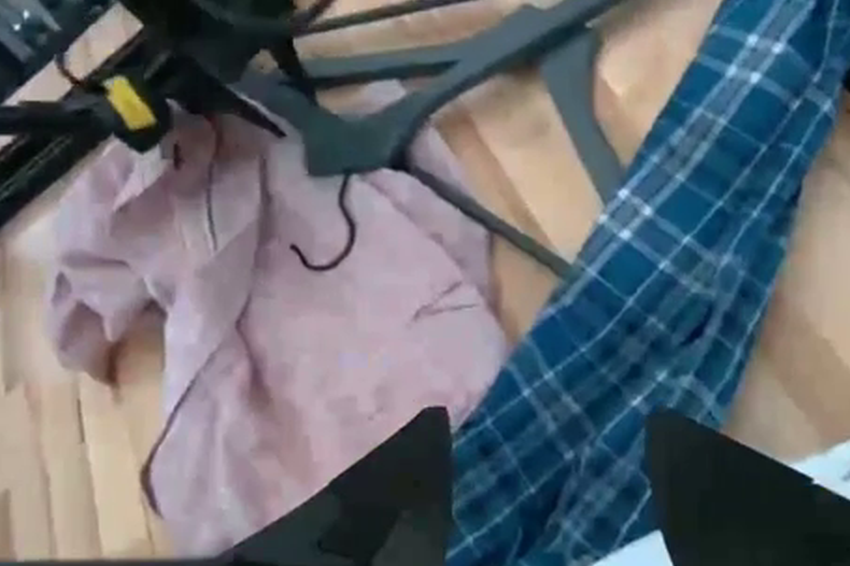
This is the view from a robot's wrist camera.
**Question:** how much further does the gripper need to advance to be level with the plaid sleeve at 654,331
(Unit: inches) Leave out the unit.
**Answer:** 7.4

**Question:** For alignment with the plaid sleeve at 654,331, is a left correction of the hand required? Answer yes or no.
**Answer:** No

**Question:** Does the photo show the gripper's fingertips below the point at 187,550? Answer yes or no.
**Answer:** No

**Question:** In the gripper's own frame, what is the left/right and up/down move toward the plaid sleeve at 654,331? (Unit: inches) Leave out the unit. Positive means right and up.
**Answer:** (2.5, -2.0)

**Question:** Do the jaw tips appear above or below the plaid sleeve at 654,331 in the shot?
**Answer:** Below

